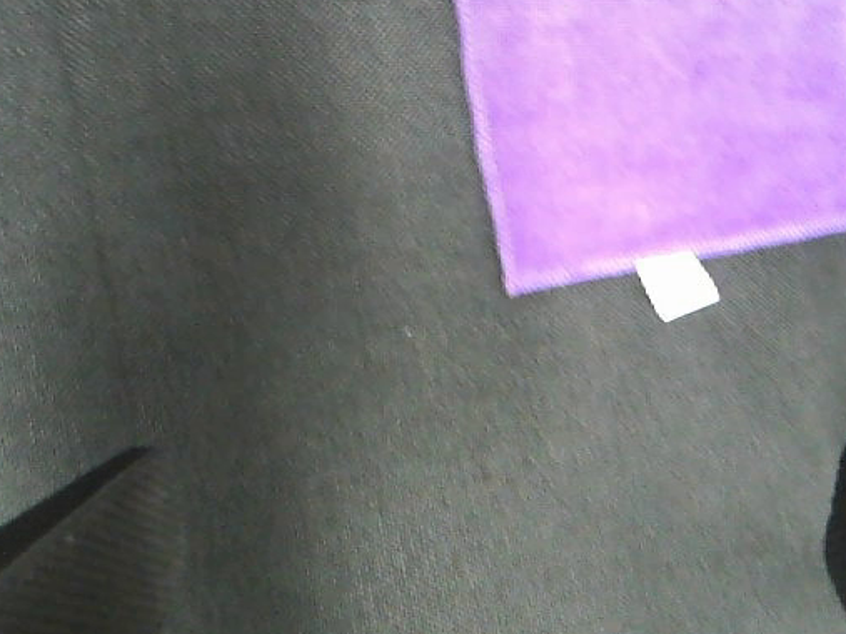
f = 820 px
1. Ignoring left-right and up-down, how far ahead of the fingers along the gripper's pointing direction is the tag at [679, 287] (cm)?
The approach depth from the fingertips to the tag at [679, 287] is about 15.9 cm.
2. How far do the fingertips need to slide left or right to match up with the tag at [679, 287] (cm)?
With respect to the gripper tips, the lateral displacement of the tag at [679, 287] is 6.1 cm to the right.
